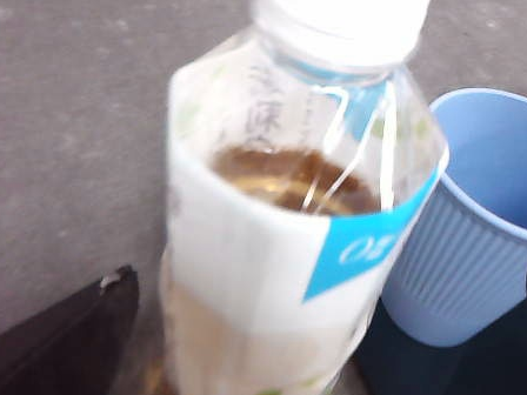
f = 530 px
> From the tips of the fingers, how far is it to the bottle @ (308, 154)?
Roughly 1.5 in
